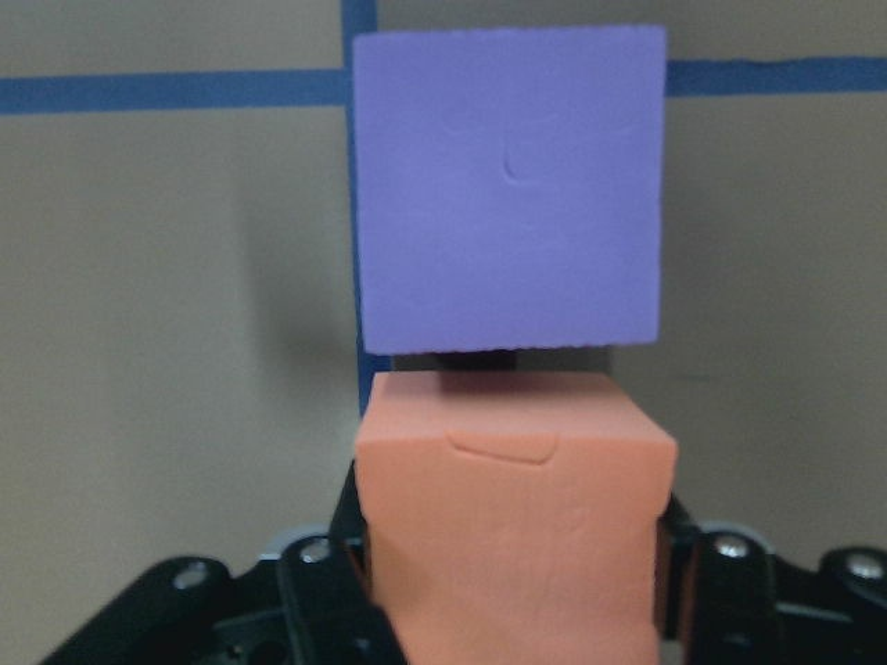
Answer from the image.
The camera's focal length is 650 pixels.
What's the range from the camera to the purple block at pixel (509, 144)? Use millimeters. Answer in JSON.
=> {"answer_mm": 121}
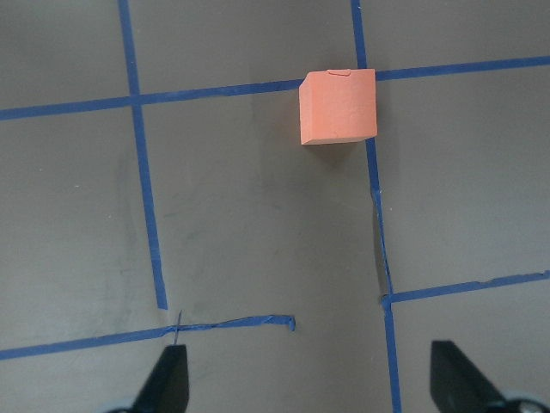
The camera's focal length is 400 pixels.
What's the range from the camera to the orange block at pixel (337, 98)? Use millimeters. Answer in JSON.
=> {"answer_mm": 358}
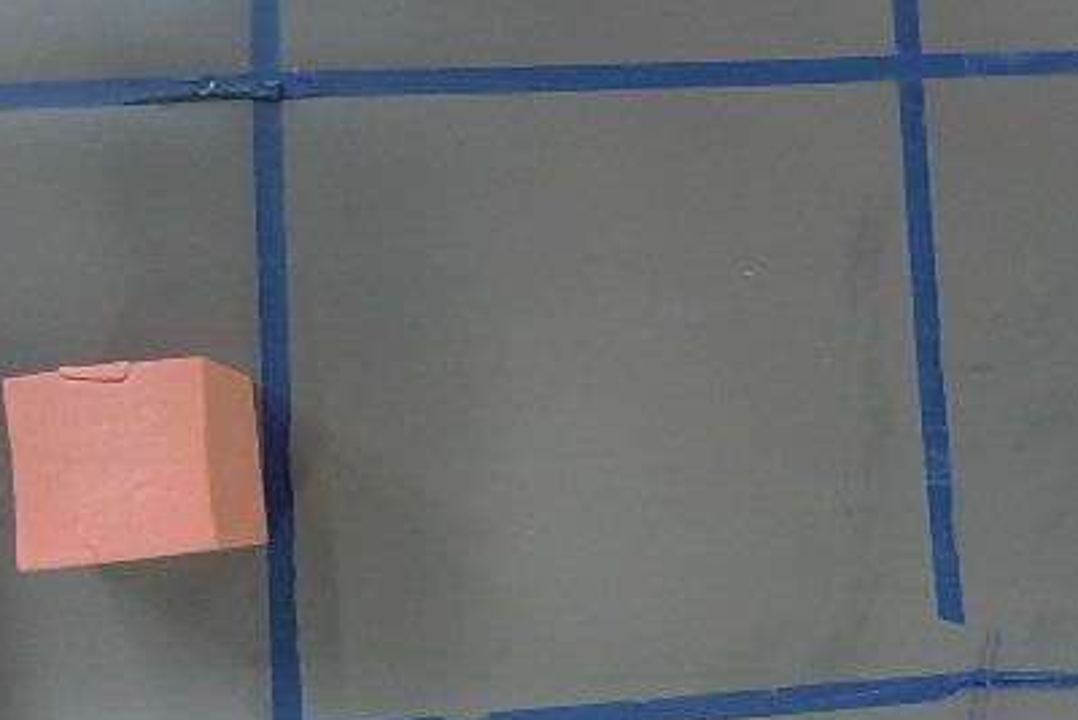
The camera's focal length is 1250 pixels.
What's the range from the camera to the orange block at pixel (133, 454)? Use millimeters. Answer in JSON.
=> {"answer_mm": 387}
